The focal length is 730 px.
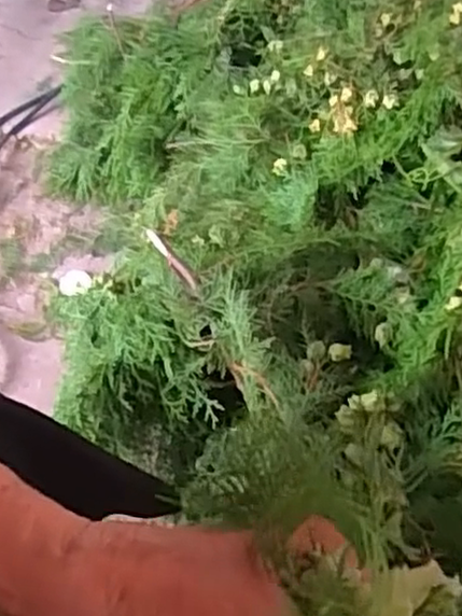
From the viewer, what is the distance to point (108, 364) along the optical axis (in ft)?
2.10

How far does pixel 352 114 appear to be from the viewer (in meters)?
0.72

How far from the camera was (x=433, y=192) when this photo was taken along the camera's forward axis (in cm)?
67.9

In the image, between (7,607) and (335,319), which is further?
(335,319)

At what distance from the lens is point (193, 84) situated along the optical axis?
91.3cm

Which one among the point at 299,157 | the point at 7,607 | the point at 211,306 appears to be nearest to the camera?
the point at 7,607

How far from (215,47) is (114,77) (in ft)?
0.68

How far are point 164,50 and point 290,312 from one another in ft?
1.78

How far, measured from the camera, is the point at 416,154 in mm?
691

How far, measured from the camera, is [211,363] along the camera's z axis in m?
0.63

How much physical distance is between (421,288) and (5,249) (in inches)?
22.21

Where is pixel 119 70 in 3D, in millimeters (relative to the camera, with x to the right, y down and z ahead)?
(-167, -355, 1050)

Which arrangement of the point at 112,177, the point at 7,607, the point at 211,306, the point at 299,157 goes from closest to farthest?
the point at 7,607
the point at 211,306
the point at 299,157
the point at 112,177

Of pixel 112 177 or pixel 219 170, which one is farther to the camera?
pixel 112 177

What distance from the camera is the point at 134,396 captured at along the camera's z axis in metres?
0.65

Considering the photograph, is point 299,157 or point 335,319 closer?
point 335,319

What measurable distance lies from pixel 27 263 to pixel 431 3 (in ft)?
1.88

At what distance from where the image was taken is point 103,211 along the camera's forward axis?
97.2cm

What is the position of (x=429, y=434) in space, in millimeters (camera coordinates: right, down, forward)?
(150, 95, 576)

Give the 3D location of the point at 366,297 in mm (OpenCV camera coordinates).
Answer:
(116, -10, 635)

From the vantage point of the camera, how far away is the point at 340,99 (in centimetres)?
73.3

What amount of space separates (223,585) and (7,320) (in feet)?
2.37

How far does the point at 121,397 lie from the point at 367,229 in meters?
0.30
